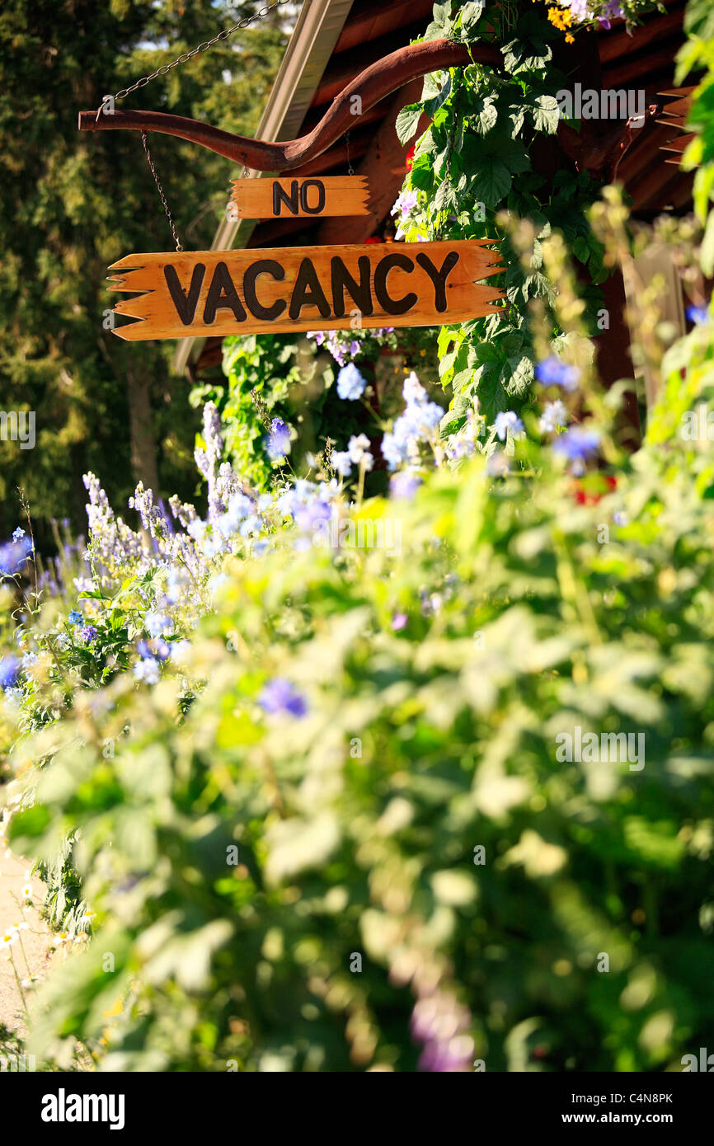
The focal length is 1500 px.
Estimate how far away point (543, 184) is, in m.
2.931
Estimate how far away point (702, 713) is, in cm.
188.2
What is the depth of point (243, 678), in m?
1.875
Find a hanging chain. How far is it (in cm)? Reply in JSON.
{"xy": [161, 193], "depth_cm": 298.9}
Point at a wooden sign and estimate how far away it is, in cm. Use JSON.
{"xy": [306, 288], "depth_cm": 283.3}
